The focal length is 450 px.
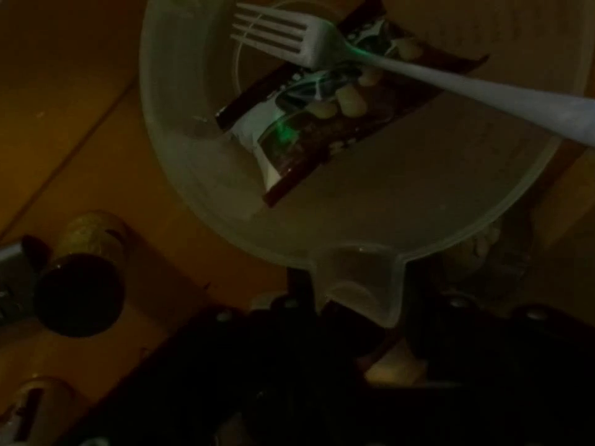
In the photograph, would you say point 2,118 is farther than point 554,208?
No

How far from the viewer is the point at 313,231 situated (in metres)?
0.185

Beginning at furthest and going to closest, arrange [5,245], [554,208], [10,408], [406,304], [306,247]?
[554,208] > [10,408] > [5,245] > [306,247] > [406,304]

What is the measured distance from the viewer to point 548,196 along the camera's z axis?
39.6 centimetres

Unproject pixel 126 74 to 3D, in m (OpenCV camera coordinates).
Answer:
(-0.110, -0.096, 0.288)

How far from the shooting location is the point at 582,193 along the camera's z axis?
0.380 m

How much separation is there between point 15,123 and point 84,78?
52 millimetres

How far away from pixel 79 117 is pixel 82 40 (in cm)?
4.7

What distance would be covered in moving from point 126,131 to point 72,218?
7.1cm

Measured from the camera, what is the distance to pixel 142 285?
13.33 inches

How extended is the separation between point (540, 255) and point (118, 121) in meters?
0.333

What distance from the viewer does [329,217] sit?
0.195m

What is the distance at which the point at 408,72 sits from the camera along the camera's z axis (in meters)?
0.180

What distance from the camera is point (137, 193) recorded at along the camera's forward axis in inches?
12.38

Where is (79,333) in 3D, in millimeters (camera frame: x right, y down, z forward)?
(-119, 60, 240)

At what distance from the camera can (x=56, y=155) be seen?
11.44 inches

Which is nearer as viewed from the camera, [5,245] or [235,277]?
[5,245]

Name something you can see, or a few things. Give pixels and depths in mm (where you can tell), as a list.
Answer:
- fork (446, 81)
- dark red snack packet (316, 118): 201 mm
